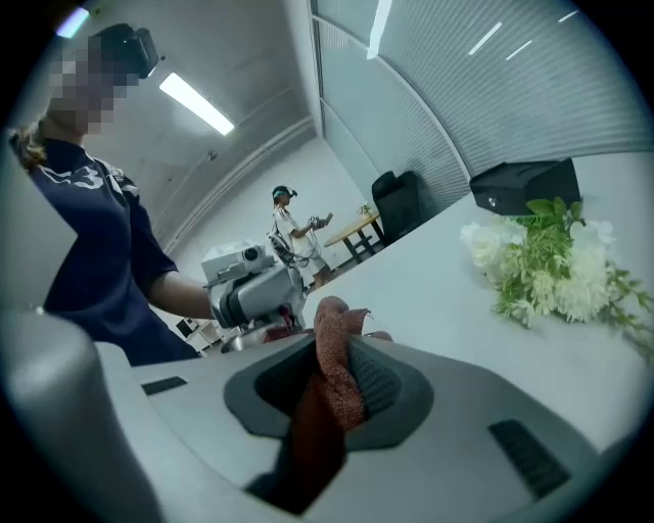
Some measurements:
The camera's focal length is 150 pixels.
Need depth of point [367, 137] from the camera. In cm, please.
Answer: 129.0cm.
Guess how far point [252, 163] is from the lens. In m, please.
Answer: 2.502m.
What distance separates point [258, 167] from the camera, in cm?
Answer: 275.7cm.
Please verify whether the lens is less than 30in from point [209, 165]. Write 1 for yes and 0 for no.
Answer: 0
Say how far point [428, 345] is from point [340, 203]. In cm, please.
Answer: 284.8cm.
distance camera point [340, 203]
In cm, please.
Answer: 275.9cm.
